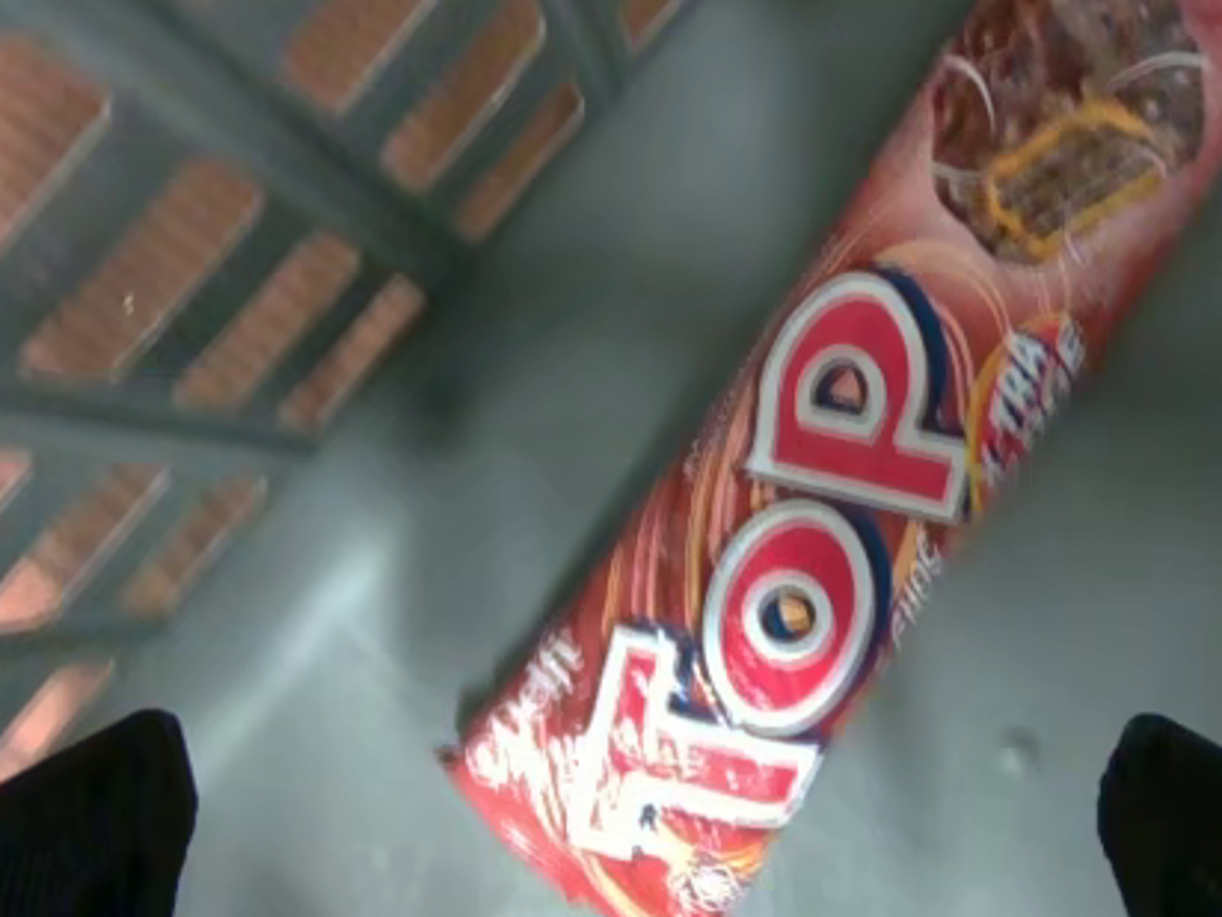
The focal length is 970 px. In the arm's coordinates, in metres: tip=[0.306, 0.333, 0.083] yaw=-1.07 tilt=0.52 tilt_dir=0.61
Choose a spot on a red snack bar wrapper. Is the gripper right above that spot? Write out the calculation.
Red snack bar wrapper: at (642, 752)
Going straight down, the gripper lands at: (652, 681)
Error right in the picture ≈ -0.001 m
Error up in the picture ≈ -0.011 m
Picture right, in the arm's axes = (cos(yaw), sin(yaw)) = (cos(-1.07), sin(-1.07)) = (0.480, -0.877)
Picture up, in the arm's axes = (-sin(yaw), cos(yaw)) = (0.877, 0.480)
Move = error right * picture right + error up * picture up = -0.001 * (0.480, -0.877) + (-0.011) * (0.877, 0.480) = (-0.010, -0.004) m
Target = tip + move = (0.306, 0.333) + (-0.010, -0.004) = (0.296, 0.329) m
Length of the move = sqrt((-0.010)^2 + (-0.004)^2) = 0.011 m
Lined up (within 0.02 m)? 0.011 < 0.02, so yes
